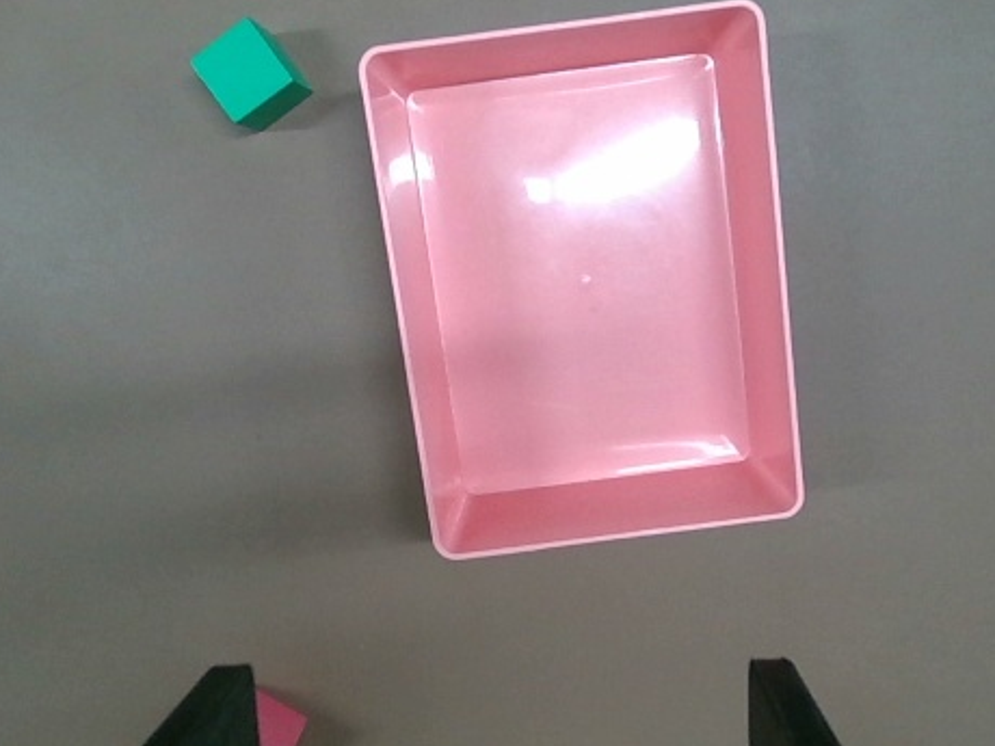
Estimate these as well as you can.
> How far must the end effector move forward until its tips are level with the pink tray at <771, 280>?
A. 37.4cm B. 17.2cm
A. 37.4cm
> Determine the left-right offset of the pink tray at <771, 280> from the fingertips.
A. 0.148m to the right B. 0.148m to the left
A. 0.148m to the right
